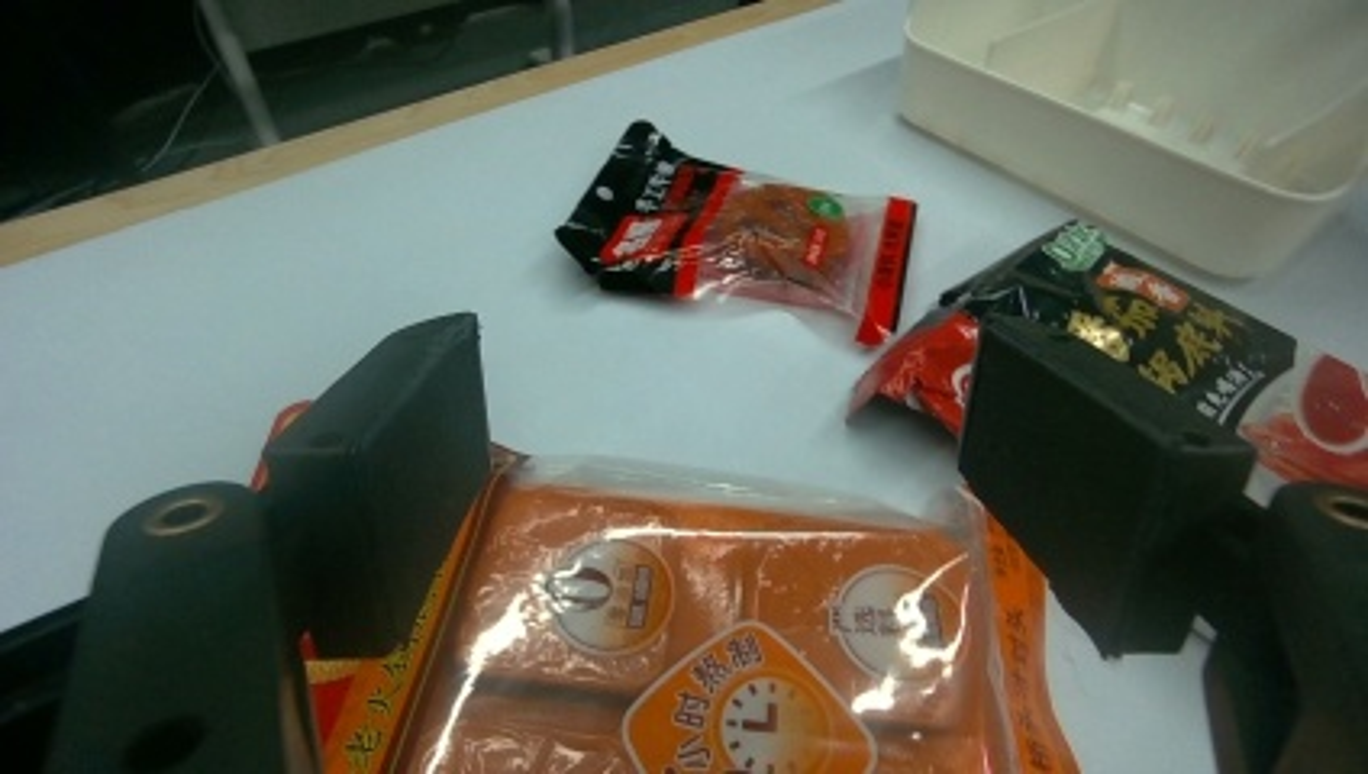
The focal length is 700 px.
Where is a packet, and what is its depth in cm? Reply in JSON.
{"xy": [685, 227], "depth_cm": 31.8}
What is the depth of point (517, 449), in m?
0.252
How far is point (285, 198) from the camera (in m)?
0.354
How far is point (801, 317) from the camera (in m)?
0.305
